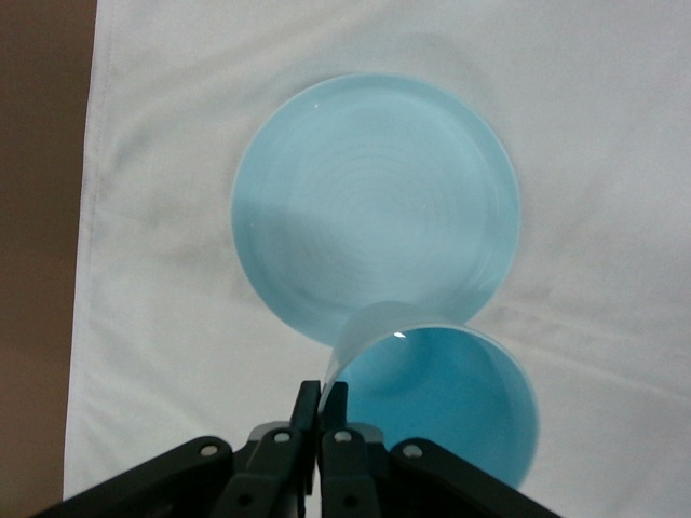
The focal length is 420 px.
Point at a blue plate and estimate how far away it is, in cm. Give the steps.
Location: (375, 191)
Edge pixels: (233, 227), (514, 181)
Span in pixels = sqrt((514 - 233)**2 + (227 - 181)**2) = 285 px
True span ~ 18.5 cm
Distance = focal length * true span / span in pixels = 420 * 18.5 / 285 = 27.3 cm
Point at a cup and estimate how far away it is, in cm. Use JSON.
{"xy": [428, 378], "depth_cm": 21.7}
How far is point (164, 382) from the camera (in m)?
0.35
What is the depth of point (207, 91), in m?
0.27
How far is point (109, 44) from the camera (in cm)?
26.1
